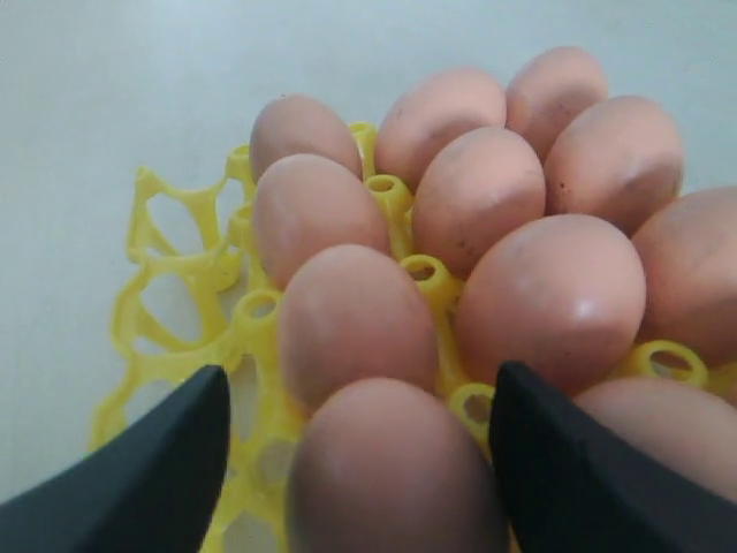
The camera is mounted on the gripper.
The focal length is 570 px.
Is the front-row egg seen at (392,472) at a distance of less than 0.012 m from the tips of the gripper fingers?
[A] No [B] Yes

A

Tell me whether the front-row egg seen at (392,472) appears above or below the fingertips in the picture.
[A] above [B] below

B

